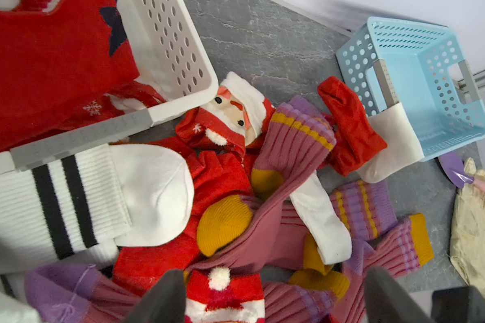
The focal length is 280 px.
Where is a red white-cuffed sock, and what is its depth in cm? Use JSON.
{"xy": [354, 130], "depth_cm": 35.5}
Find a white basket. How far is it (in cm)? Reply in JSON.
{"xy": [171, 15], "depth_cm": 25.6}
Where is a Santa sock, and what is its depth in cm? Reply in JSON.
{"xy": [221, 315], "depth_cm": 23.6}
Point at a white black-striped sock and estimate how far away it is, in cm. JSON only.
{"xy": [65, 202], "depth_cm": 21.3}
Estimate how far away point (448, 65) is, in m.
0.568
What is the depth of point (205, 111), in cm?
27.5
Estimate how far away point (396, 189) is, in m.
0.458
